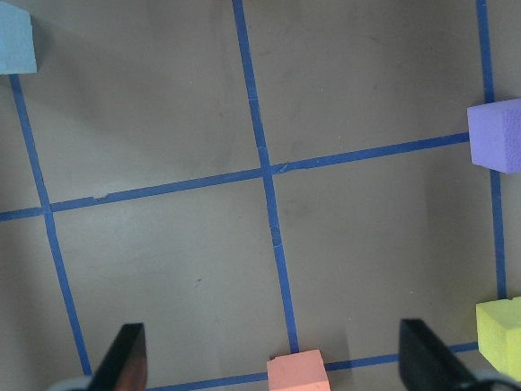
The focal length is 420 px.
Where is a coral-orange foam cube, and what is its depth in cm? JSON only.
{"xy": [297, 373], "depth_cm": 43.9}
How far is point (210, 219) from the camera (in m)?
0.454
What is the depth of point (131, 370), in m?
0.127
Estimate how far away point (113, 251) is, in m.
0.464
